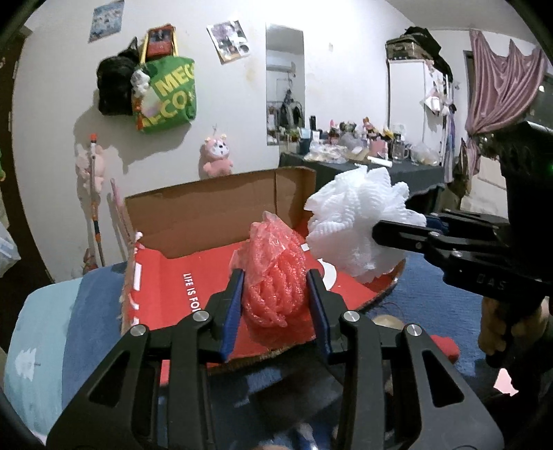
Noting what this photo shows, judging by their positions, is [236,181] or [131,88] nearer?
[236,181]

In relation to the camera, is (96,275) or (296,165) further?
(296,165)

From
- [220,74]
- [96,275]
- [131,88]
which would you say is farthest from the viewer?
[220,74]

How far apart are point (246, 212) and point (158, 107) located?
2.639 ft

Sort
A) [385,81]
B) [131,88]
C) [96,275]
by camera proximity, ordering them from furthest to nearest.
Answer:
[385,81] > [131,88] > [96,275]

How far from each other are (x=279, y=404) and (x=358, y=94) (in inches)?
76.21

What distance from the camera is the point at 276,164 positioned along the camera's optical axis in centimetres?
139.4

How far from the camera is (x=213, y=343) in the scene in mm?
65

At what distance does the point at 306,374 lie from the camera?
0.603 ft

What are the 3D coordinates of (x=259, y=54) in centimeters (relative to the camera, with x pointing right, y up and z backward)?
(-9.6, 101.6, -101.7)

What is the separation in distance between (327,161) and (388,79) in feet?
4.77

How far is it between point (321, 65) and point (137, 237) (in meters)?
1.58

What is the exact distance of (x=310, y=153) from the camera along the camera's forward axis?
3.605 ft

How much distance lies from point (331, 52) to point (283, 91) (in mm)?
585

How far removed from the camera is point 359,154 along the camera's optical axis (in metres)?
1.07

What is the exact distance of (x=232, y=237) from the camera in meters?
0.41

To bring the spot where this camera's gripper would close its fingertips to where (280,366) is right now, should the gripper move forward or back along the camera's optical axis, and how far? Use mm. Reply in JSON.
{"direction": "forward", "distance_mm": 64}

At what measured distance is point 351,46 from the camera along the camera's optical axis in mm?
1243

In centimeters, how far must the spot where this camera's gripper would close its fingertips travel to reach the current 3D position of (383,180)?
11.1

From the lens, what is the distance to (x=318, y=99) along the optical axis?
1330 mm

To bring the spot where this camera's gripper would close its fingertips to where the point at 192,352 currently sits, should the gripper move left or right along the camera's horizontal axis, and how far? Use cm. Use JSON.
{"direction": "left", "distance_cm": 2.6}

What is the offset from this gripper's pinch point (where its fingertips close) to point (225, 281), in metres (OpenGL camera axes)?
(-0.077, -0.061, -0.188)

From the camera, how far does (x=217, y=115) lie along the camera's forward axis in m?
1.08

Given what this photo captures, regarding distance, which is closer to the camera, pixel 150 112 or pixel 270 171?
pixel 270 171

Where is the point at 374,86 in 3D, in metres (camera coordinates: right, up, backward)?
(0.905, 1.224, -1.502)

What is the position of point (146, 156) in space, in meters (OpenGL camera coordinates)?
(-0.701, 0.350, -0.977)

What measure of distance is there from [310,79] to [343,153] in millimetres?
652
